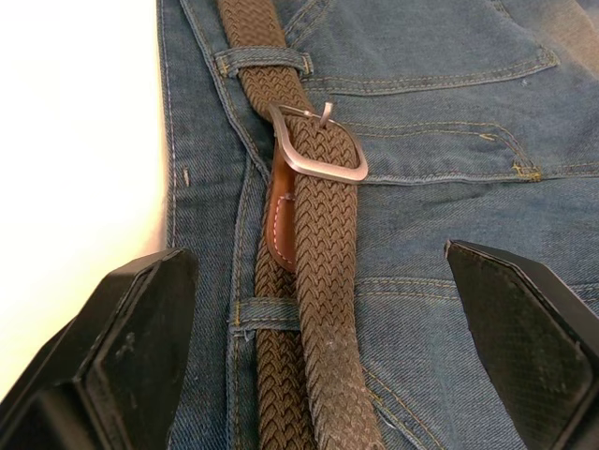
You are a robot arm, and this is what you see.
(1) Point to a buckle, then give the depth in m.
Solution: (318, 151), 0.125 meters
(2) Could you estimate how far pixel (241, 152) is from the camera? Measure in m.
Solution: Somewhere near 0.143 meters.
